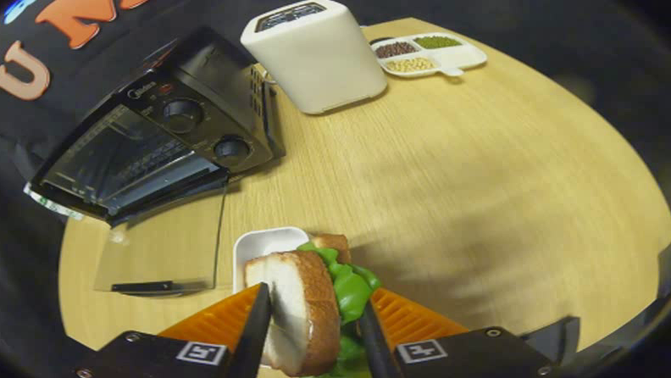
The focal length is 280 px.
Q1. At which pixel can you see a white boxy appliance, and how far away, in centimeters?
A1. column 314, row 56, 27.1 centimetres

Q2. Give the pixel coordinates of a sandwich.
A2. column 306, row 310

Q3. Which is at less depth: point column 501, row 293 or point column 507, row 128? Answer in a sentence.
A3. Between point column 501, row 293 and point column 507, row 128, the lens is nearest to point column 501, row 293.

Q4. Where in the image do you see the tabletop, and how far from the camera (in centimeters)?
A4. column 484, row 183, 23.6 centimetres

